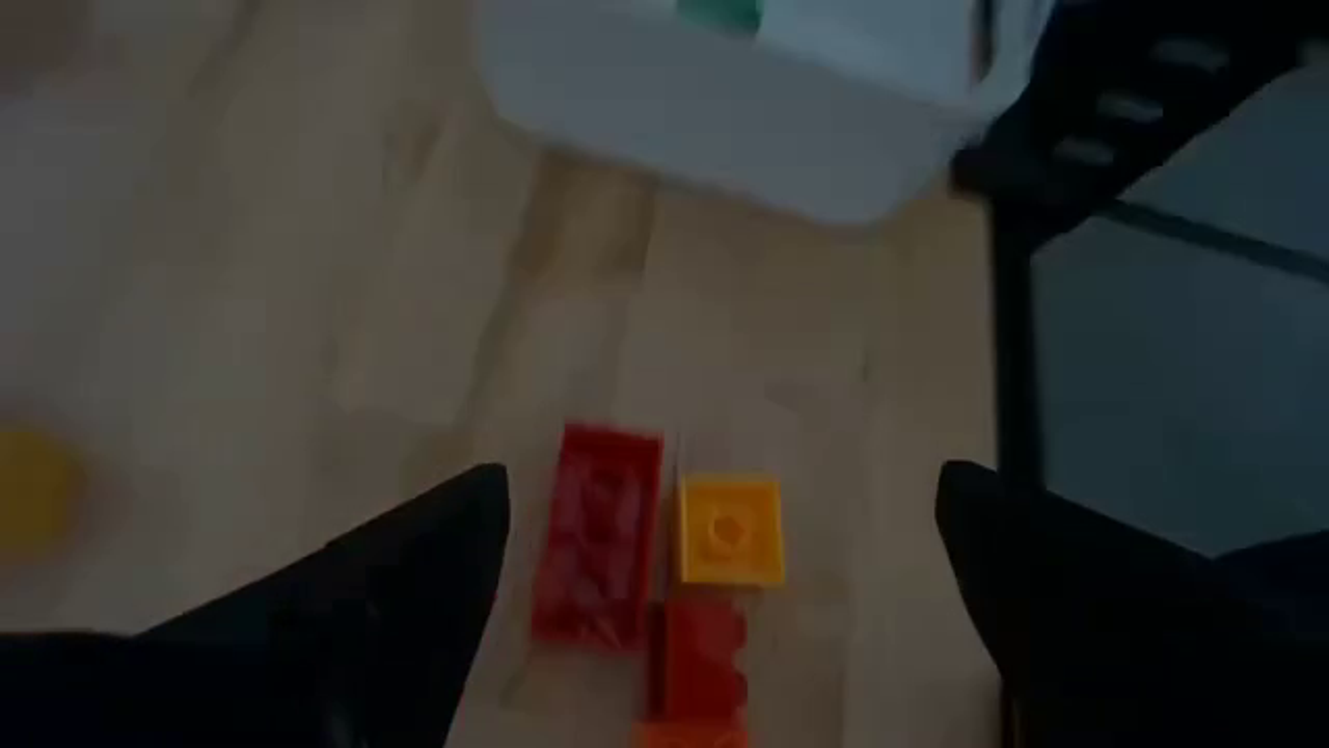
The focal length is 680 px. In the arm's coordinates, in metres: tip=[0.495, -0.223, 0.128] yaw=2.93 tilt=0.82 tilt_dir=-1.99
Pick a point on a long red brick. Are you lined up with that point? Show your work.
Long red brick: at (599, 532)
Going straight down, the gripper lands at: (633, 589)
Error right in the image ≈ -0.011 m
Error up in the image ≈ 0.016 m
Image right, in the arm's axes = (cos(yaw), sin(yaw)) = (cos(2.93), sin(2.93)) = (-0.978, 0.210)
Image up, in the arm's axes = (-sin(yaw), cos(yaw)) = (-0.210, -0.978)
Move = error right × image right + error up × image up = -0.011 × (-0.978, 0.210) + 0.016 × (-0.210, -0.978) = (0.007, -0.018) m
New position = tip + move = (0.495, -0.223) + (0.007, -0.018) = (0.502, -0.241) m
Length of the move = √(0.007² + (-0.018)²) = 0.019 m
Lined up (within 0.02 m)? 0.019 < 0.02, so yes
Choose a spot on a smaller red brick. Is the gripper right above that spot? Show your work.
Smaller red brick: at (707, 663)
Going straight down, the gripper lands at: (633, 589)
Error right in the image ≈ 0.019 m
Error up in the image ≈ -0.019 m
Image right, in the arm's axes = (cos(yaw), sin(yaw)) = (cos(2.93), sin(2.93)) = (-0.978, 0.210)
Image up, in the arm's axes = (-sin(yaw), cos(yaw)) = (-0.210, -0.978)
Move = error right × image right + error up × image up = 0.019 × (-0.978, 0.210) + (-0.019) × (-0.210, -0.978) = (-0.015, 0.023) m
New position = tip + move = (0.495, -0.223) + (-0.015, 0.023) = (0.480, -0.200) m
Length of the move = √((-0.015)² + 0.023²) = 0.027 m
Lined up (within 0.02 m)? 0.027 ≥ 0.02, so no
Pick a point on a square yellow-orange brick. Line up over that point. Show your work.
Square yellow-orange brick: at (731, 528)
Going straight down, the gripper lands at: (633, 589)
Error right in the image ≈ 0.030 m
Error up in the image ≈ 0.020 m
Image right, in the arm's axes = (cos(yaw), sin(yaw)) = (cos(2.93), sin(2.93)) = (-0.978, 0.210)
Image up, in the arm's axes = (-sin(yaw), cos(yaw)) = (-0.210, -0.978)
Move = error right × image right + error up × image up = 0.030 × (-0.978, 0.210) + 0.020 × (-0.210, -0.978) = (-0.034, -0.013) m
New position = tip + move = (0.495, -0.223) + (-0.034, -0.013) = (0.461, -0.236) m
Length of the move = √((-0.034)² + (-0.013)²) = 0.036 m
Already lined up (within 0.02 m)? 0.036 ≥ 0.02, so no
